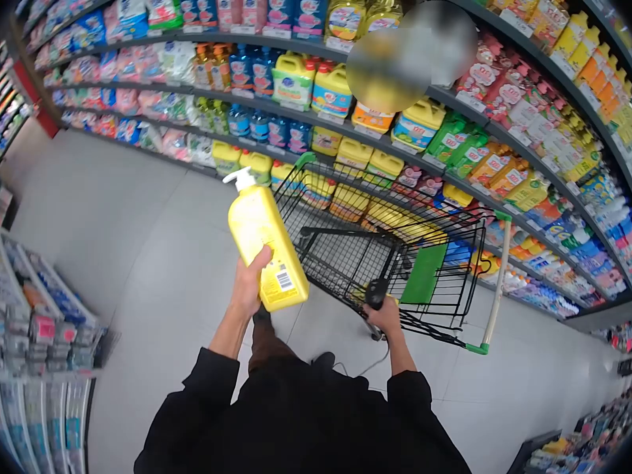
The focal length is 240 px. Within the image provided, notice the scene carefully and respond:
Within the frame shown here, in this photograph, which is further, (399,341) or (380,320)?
(380,320)

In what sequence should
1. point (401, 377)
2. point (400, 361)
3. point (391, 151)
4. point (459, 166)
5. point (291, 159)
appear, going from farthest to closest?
point (291, 159) → point (391, 151) → point (459, 166) → point (400, 361) → point (401, 377)

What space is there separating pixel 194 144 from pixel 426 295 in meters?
1.637

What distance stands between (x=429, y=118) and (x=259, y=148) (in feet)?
2.841

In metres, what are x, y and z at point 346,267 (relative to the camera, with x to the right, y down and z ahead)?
(0.143, 0.141, 1.113)

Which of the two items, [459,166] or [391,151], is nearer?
[459,166]

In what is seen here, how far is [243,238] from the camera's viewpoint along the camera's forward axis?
39.6 cm

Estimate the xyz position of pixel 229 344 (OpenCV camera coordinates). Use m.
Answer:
(-0.154, 0.193, 0.387)

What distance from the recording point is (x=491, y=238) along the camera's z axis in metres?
1.155

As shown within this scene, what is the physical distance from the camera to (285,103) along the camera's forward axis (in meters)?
0.868

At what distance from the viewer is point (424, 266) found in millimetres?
909

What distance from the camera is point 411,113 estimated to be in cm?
73.2

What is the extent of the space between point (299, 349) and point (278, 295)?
1.098 metres

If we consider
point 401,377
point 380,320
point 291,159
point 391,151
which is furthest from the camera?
point 291,159

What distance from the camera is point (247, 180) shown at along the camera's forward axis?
1.346 feet

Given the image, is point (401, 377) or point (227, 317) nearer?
point (227, 317)

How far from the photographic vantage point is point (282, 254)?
40.4 cm

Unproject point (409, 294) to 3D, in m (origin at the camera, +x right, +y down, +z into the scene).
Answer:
(0.369, 0.227, 0.892)

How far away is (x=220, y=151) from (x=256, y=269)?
1284mm

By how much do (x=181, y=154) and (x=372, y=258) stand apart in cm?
147.9

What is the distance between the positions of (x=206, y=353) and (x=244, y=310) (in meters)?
0.120

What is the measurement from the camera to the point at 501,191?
0.823 meters

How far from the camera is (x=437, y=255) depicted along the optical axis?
0.895 metres
